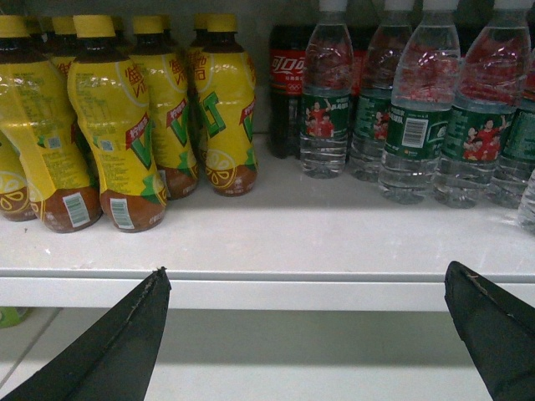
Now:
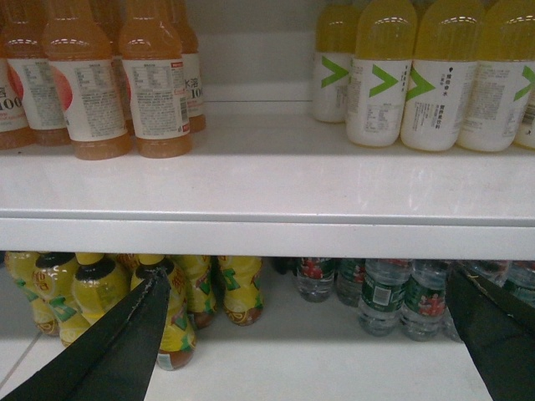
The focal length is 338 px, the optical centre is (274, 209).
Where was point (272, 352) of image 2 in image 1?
[269, 217]
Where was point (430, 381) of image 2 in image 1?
[482, 241]
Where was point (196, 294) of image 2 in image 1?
[167, 139]
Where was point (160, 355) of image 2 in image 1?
[113, 201]
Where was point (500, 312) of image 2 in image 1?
on the gripper
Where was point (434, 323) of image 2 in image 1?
[483, 176]
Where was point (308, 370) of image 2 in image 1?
[318, 233]
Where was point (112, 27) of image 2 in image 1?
out of view
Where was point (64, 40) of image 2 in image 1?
out of view
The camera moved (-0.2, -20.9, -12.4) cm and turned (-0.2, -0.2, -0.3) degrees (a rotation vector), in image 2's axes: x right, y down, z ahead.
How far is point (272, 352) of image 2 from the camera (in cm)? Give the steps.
Same point in image 1: (269, 217)
Lens distortion: small
Corrected for the turn = (269, 217) rotated by (0.2, 0.2, 0.3) degrees = (270, 216)
Parallax in y = 216 - 352 = -136 px
Pixels from centre = 216 - 209 = 7 px
Depth = (focal length * move down - pixels from centre * move ahead) / parallax = (338 * (-20.9) - 7 * (-12.4)) / (-136) = (-7064.2 - (-86.8)) / (-136) = -6977.4 / (-136) = 51.3 cm
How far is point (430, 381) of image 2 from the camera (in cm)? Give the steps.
Same point in image 1: (482, 241)
Lens distortion: small
Corrected for the turn = (482, 241) rotated by (0.2, 0.2, 0.3) degrees = (483, 241)
Parallax in y = 241 - 381 = -140 px
Pixels from centre = 241 - 209 = 32 px
Depth = (focal length * move down - pixels from centre * move ahead) / parallax = (338 * (-20.9) - 32 * (-12.4)) / (-140) = (-7064.2 - (-396.8)) / (-140) = -6667.4 / (-140) = 47.6 cm
